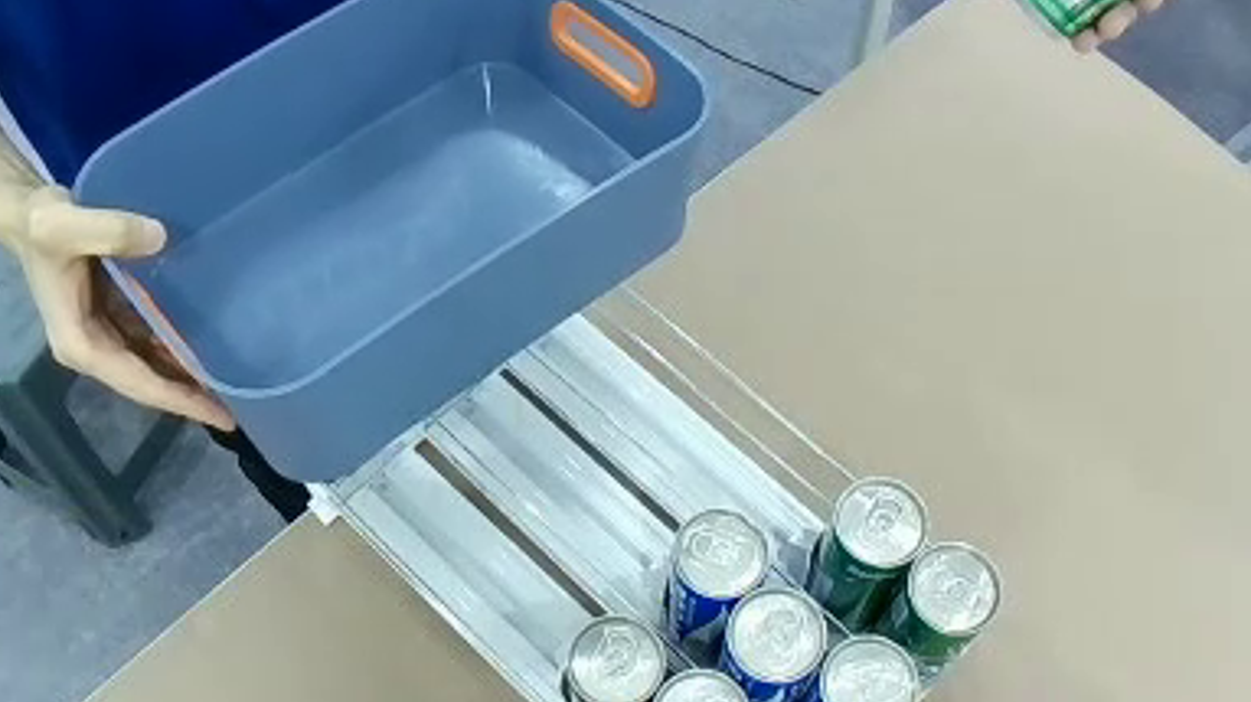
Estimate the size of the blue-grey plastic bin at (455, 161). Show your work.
Real size ≈ 29.8 cm
Edge pixels: (173, 347), (632, 23)
Size in pixels = √((632 − 173)² + (347 − 23)²) = 562 px
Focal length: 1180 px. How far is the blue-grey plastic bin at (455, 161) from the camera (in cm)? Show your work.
Distance from the camera = focal length × real size ÷ size in pixels = 1180 × 29.8 ÷ 562 = 62.6 cm
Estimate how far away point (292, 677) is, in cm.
74.5
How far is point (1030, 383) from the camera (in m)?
0.79
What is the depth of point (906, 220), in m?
0.85
